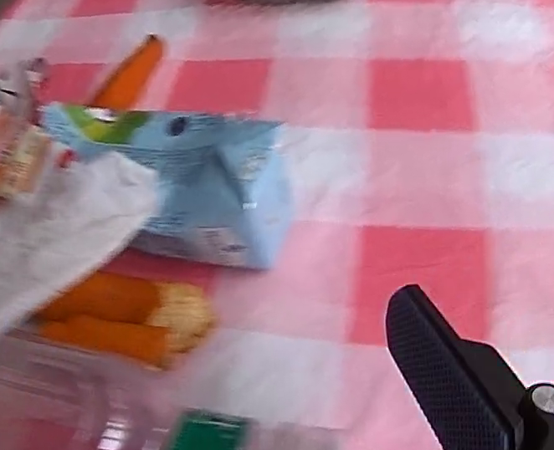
Say which is more distant from the camera: pixel [420, 449] or pixel [325, 345].
Answer: pixel [325, 345]
Now determine: pixel [520, 131] or pixel [407, 296], which is farther from the camera?
Answer: pixel [520, 131]
does pixel [460, 33] exceed 13 cm in distance from the camera
Answer: yep
Identify the one closer to the camera: pixel [124, 338] or pixel [158, 102].
Answer: pixel [124, 338]
